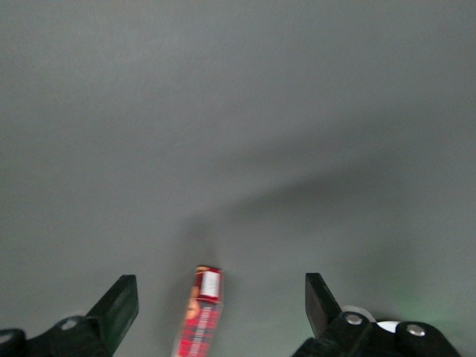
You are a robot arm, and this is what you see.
Query: Lining up with the box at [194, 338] — what's the left/right and up/down move for the gripper?
Result: Left by 0.065 m, down by 0.269 m
Query: Quick check: fingertips to the box, along the approach axis, how far?
Result: 0.292 m
